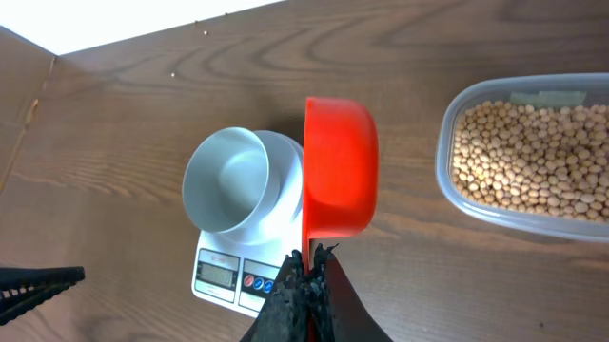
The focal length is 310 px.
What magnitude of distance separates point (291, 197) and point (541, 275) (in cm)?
24.0

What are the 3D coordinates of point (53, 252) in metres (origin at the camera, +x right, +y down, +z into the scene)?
(-0.478, 0.160, 0.590)

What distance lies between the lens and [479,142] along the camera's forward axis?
25.9 centimetres

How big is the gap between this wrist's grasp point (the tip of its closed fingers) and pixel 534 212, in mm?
222

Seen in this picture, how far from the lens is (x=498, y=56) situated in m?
0.326

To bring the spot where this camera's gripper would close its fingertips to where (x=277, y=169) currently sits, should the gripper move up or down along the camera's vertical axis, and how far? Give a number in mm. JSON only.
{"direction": "up", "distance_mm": 35}

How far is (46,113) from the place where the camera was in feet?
2.556

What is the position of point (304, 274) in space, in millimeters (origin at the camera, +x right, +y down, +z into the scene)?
(1, 30, 87)

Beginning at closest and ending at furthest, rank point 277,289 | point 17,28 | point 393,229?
point 277,289, point 393,229, point 17,28

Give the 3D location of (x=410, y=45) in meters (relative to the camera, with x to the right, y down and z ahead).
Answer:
(0.133, -0.152, 0.375)

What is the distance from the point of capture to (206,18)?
1.899 ft

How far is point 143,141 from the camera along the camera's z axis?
560 millimetres

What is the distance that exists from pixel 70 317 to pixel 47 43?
2.297ft

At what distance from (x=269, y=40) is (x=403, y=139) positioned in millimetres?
275

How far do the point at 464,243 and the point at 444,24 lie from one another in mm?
253

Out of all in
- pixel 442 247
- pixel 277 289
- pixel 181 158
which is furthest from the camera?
pixel 181 158

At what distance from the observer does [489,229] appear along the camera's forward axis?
0.939 feet

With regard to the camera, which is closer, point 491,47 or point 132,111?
point 491,47

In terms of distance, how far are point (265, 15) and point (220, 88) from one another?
143mm

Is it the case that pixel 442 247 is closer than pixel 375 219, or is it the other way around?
pixel 442 247

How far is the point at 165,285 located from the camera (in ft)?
1.453

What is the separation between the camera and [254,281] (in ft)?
1.182

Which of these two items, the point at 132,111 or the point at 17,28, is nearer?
the point at 132,111

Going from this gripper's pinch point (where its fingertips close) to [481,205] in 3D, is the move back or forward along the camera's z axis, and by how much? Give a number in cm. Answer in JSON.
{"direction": "forward", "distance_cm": 13.9}

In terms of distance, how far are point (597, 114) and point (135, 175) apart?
0.606 m

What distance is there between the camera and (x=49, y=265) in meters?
0.583

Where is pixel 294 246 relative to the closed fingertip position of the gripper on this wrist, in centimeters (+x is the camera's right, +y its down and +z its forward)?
(-0.8, 5.1, 25.1)
